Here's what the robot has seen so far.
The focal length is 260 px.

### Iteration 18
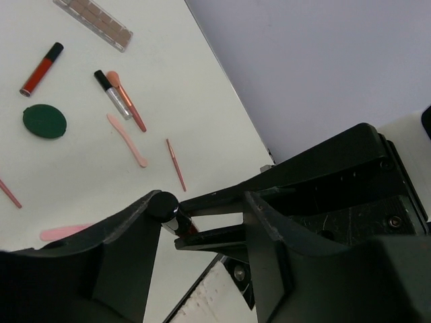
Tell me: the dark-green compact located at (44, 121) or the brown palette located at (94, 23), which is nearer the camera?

The dark-green compact is closer to the camera.

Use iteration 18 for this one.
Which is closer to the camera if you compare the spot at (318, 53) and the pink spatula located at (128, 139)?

The nearer one is the pink spatula located at (128, 139).

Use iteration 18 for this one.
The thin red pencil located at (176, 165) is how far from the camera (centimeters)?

Roughly 49 centimetres from the viewpoint.


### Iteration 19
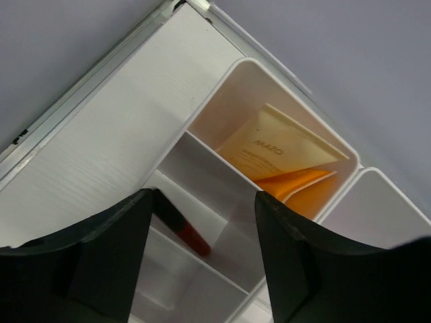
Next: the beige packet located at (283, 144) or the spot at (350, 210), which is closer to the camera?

Looks like the beige packet located at (283, 144).

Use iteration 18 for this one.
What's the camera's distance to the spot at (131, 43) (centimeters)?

Roughly 51 centimetres from the viewpoint.

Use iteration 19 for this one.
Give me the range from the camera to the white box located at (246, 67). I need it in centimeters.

That's 14 centimetres.

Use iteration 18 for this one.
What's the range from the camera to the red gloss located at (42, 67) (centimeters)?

Around 37 centimetres.

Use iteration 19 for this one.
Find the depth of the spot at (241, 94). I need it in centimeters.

It's about 15 centimetres away.

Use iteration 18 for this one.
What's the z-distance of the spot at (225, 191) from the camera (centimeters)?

Maybe 15 centimetres.

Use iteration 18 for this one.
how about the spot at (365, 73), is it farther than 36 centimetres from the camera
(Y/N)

Y

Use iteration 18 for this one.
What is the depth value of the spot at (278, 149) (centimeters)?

That's 78 centimetres.

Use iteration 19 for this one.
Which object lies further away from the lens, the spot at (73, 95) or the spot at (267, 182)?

The spot at (73, 95) is more distant.

